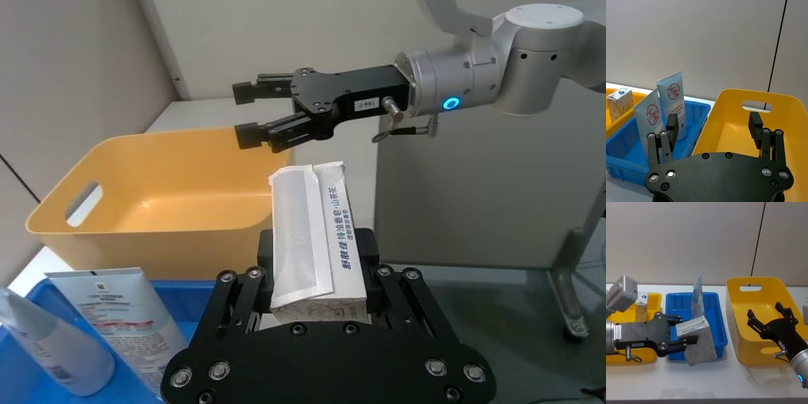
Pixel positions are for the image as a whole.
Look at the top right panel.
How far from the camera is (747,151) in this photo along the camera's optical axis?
0.407 meters

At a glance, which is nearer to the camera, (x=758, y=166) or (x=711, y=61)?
(x=758, y=166)

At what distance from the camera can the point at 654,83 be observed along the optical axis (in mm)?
677

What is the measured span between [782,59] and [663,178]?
46.7 cm

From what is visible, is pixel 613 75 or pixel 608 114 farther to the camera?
pixel 613 75

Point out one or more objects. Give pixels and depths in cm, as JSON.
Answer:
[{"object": "large yellow bin", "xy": [807, 139], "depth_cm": 30.7}]

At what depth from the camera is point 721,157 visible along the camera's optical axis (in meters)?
0.117

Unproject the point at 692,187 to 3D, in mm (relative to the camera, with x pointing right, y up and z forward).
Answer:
(-9, -52, 99)

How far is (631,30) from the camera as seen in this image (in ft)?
1.889

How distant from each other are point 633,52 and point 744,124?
1.592 ft

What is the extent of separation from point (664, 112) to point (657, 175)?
0.907 feet

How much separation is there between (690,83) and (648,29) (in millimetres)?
233

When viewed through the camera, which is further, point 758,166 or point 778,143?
point 778,143

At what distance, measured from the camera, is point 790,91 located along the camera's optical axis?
0.507 m

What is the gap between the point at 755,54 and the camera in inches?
19.14

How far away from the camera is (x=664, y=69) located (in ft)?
2.040

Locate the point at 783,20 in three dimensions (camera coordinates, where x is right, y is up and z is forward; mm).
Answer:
(197, 207, 419)

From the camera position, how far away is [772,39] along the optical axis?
0.449m
